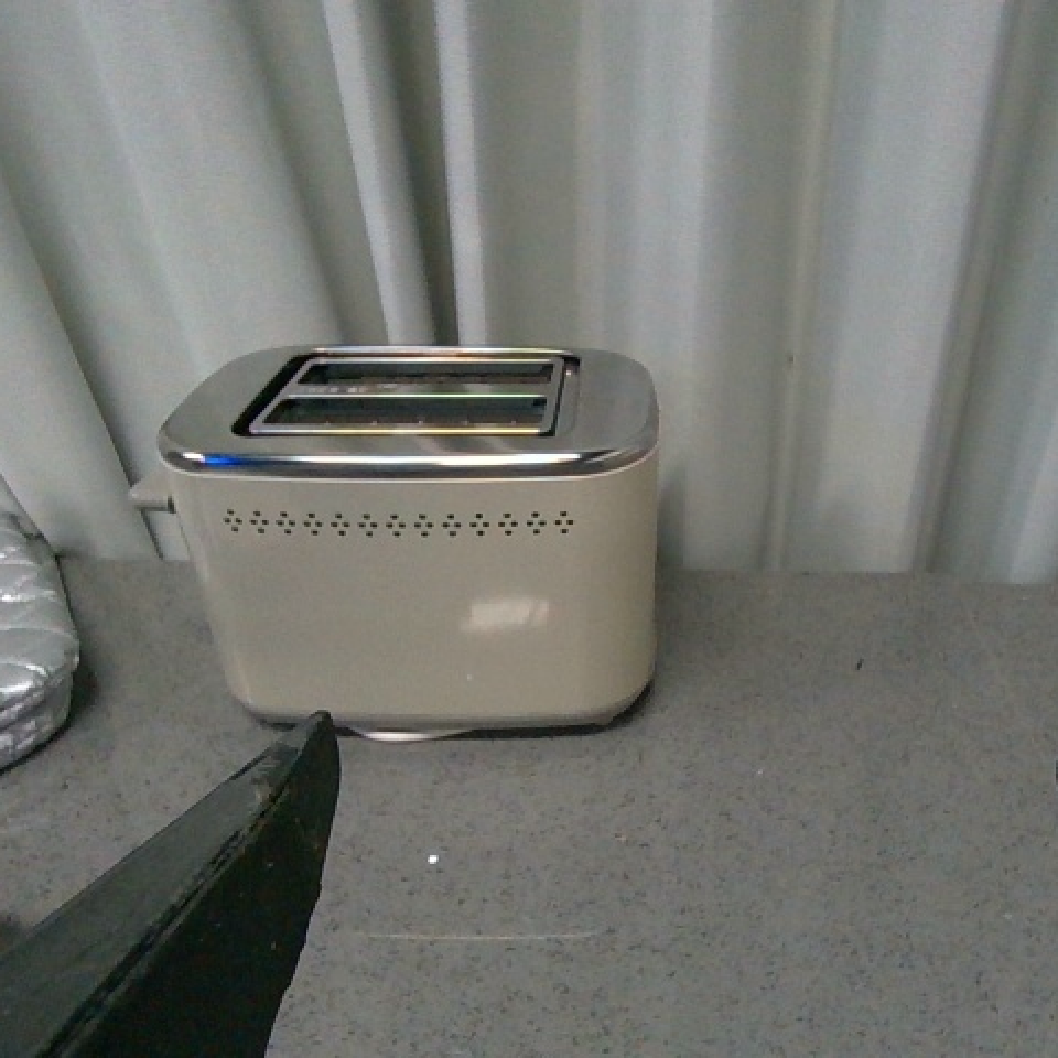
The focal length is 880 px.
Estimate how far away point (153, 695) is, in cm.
53.3
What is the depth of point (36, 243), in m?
0.568
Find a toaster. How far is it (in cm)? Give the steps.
Position in the image: (419, 527)
Opposite edges: (185, 538), (654, 546)
Apparent size = √((654 − 185)² + (546 − 538)²) = 469 px
Real size ≈ 23.4 cm
Depth = focal length × real size ÷ apparent size = 880 × 23.4 ÷ 469 = 43.9 cm
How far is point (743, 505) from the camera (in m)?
0.664
